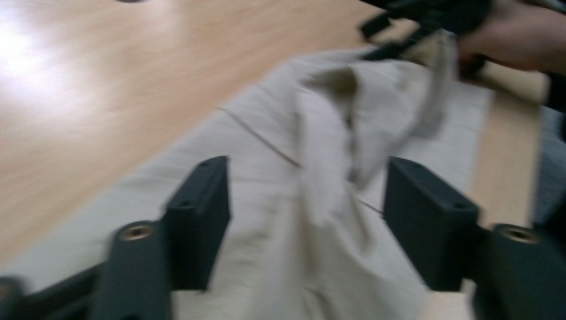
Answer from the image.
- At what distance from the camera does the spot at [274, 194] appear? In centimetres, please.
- 21.8 centimetres
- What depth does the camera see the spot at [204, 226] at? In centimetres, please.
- 7.4 centimetres
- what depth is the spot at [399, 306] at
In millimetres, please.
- 177 millimetres
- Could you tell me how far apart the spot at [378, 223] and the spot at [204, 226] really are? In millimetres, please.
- 162 millimetres
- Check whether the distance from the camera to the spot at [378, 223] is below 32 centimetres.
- yes
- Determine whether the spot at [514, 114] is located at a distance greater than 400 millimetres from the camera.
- no
